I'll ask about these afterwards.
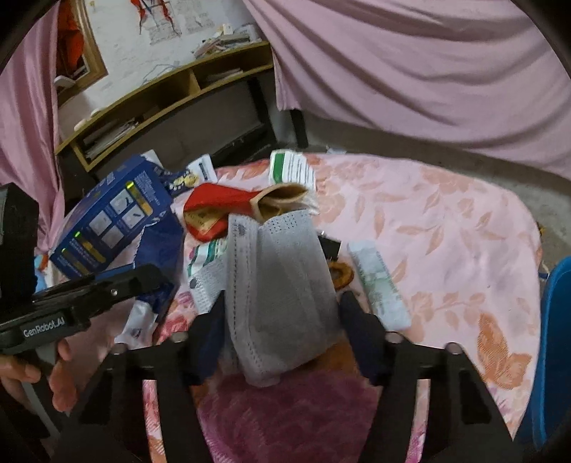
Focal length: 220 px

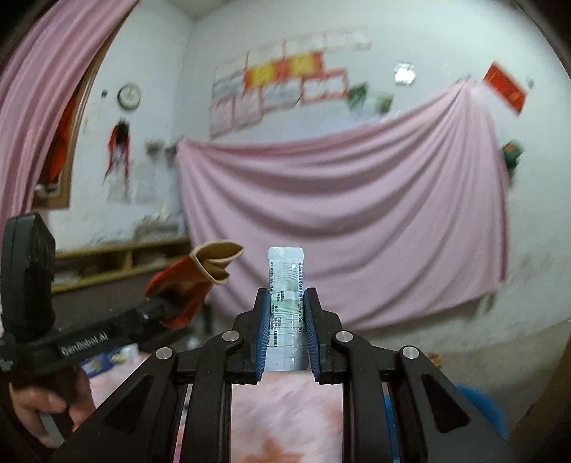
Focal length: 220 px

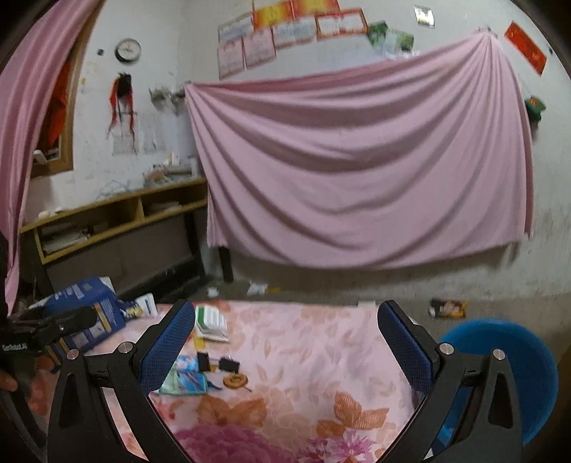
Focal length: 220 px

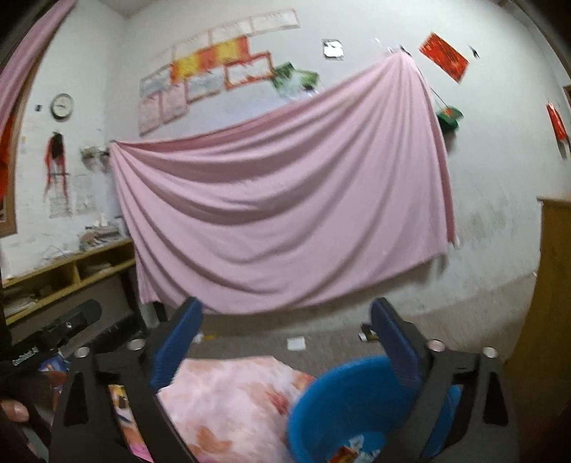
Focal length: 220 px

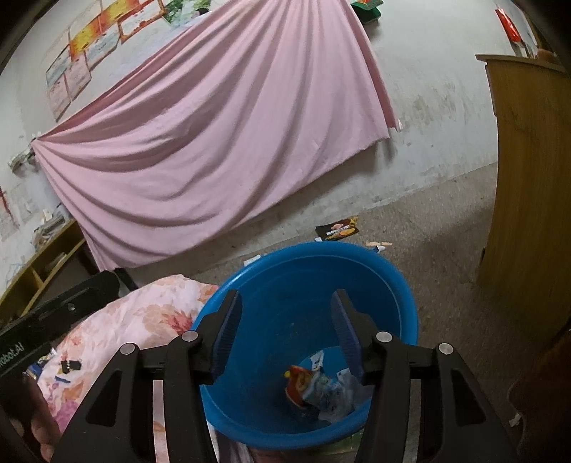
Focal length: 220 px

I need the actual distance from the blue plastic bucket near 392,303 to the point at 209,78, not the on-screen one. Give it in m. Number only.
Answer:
0.990
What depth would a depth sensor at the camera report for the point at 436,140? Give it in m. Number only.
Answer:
0.933
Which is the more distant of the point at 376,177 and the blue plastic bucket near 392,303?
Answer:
point at 376,177
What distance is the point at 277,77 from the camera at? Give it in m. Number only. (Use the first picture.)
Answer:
0.877
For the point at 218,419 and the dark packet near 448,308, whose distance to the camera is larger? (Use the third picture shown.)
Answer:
dark packet near 448,308
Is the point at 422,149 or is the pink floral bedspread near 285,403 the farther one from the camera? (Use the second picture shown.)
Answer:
point at 422,149
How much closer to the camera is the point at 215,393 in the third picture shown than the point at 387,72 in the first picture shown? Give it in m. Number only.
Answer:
0.412
